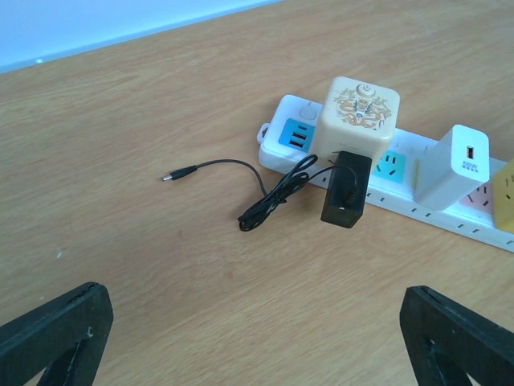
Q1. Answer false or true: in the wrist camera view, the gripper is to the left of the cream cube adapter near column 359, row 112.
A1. true

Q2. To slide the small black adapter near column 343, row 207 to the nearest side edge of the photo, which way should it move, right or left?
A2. right

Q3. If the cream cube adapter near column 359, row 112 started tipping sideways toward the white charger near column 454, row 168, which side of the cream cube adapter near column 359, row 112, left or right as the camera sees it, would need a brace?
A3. right

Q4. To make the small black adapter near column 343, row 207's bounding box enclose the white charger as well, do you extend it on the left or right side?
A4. right

